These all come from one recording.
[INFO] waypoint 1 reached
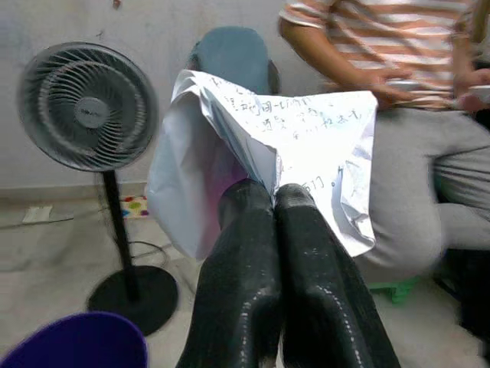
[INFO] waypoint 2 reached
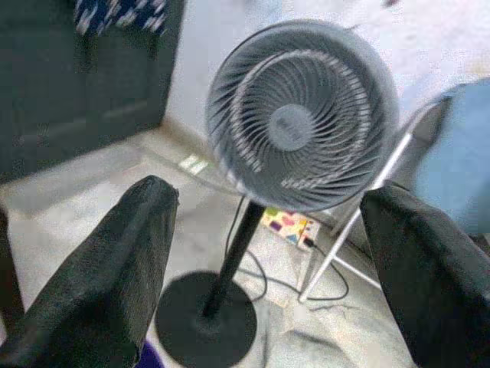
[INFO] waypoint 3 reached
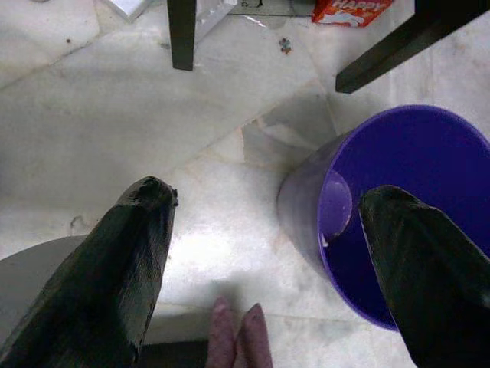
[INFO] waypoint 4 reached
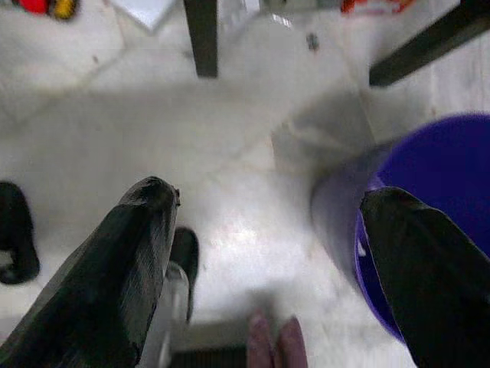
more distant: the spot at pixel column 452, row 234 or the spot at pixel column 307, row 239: the spot at pixel column 307, row 239
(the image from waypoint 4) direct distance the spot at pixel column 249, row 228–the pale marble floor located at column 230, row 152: 0.154 metres
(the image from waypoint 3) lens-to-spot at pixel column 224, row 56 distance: 0.624 metres
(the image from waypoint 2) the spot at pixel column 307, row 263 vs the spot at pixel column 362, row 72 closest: the spot at pixel column 362, row 72
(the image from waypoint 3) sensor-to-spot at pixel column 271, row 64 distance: 0.643 metres
